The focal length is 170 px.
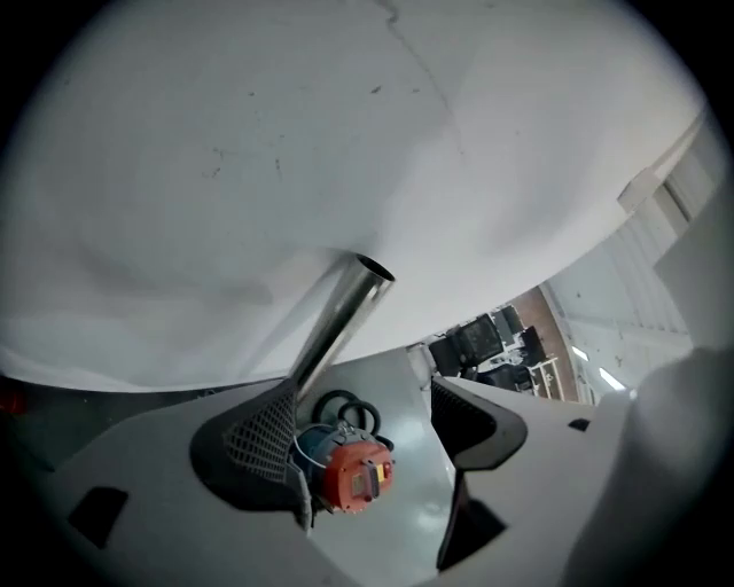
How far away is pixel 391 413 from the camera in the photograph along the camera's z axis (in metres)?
1.125

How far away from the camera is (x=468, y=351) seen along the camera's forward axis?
1833 mm

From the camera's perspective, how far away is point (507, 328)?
3053 mm

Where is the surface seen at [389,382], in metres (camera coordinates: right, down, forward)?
(0.171, 0.675, 1.247)

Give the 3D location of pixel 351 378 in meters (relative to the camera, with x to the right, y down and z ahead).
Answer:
(-0.098, 0.534, 1.032)

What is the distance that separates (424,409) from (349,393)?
0.930 meters

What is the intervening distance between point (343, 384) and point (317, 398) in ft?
0.628

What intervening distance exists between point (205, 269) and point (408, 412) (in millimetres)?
1585

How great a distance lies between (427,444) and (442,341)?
1.037 m

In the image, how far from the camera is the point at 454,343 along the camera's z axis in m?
1.894

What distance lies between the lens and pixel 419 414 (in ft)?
4.303

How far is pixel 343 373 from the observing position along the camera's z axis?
1012mm

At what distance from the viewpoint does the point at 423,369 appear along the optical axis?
204.8 centimetres

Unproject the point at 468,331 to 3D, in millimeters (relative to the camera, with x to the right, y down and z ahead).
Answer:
(1171, 429, 1817)

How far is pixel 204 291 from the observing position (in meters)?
0.086

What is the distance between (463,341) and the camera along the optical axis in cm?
184.8
